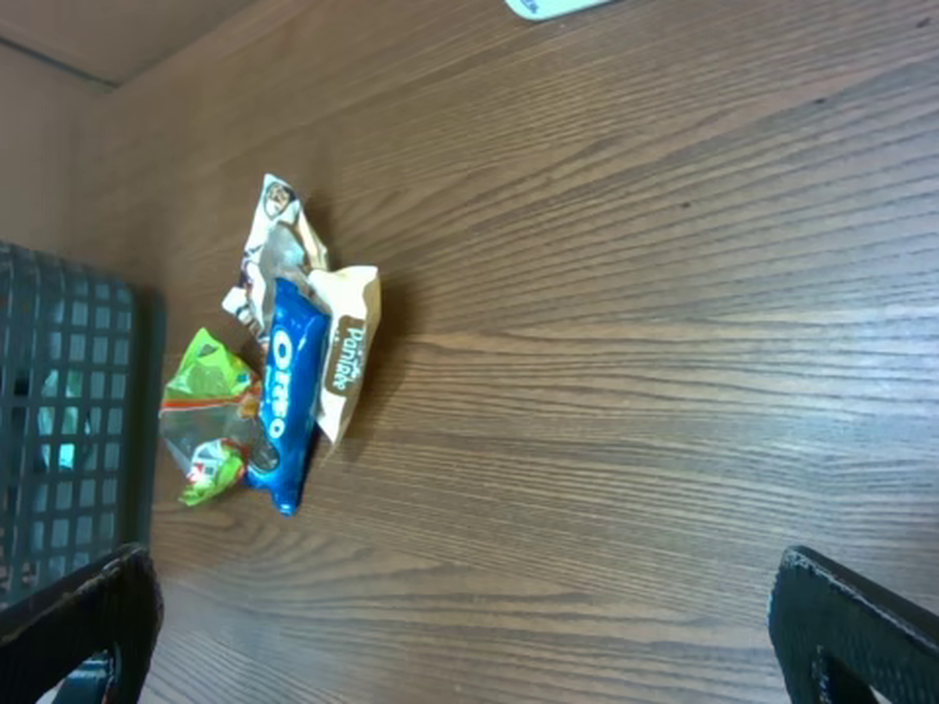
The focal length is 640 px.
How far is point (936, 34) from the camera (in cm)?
30.2
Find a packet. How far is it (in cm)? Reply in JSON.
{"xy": [347, 286], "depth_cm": 46.7}
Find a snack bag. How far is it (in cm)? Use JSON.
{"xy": [208, 409], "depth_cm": 56.9}
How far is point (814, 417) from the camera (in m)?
0.32
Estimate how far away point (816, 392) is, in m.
0.32
